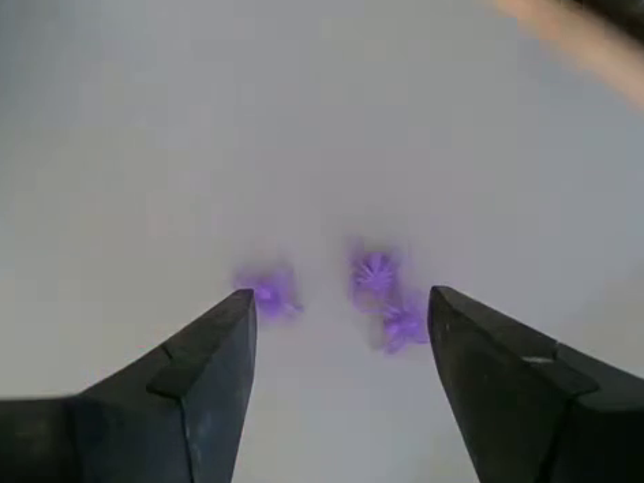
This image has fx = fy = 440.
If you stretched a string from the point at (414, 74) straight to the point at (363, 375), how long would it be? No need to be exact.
0.13 meters

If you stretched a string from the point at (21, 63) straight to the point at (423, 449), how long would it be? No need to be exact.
0.25 meters

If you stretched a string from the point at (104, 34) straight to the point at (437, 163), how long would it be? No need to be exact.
0.15 meters

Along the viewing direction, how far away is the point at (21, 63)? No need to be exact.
0.18 meters

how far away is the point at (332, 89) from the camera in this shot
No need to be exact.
0.18 meters

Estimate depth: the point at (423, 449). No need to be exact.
0.20 meters

